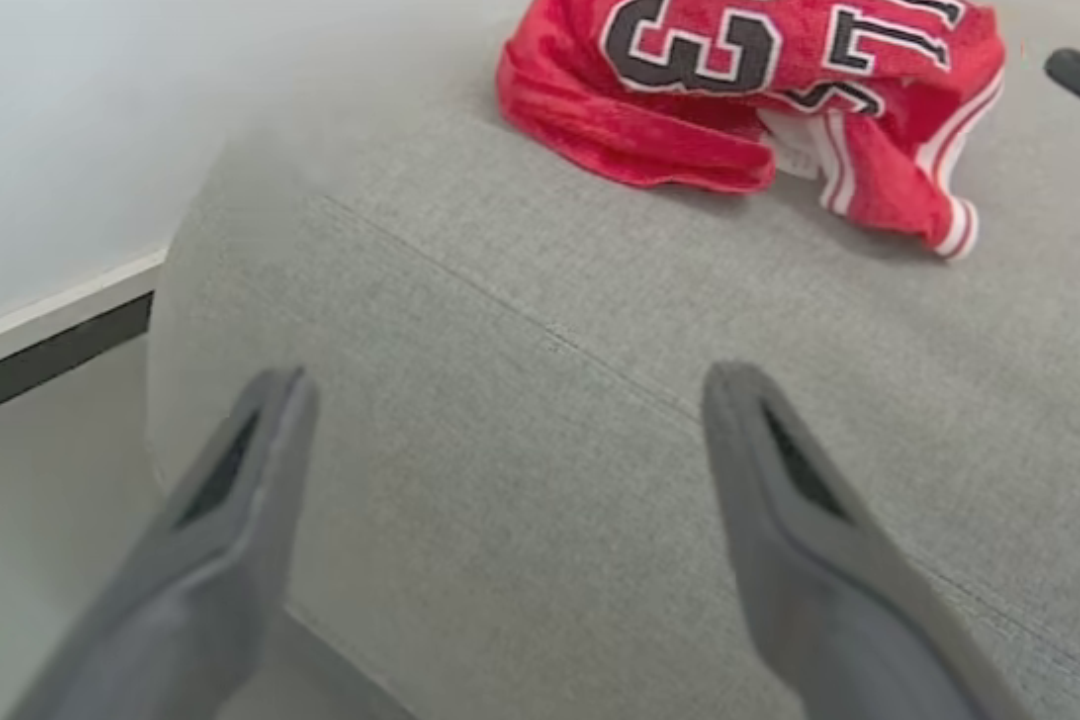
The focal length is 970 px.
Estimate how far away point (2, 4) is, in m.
0.561
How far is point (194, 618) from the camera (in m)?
0.077
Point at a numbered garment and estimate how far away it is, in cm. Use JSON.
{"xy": [762, 56], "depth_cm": 41.0}
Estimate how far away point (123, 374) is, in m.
0.768
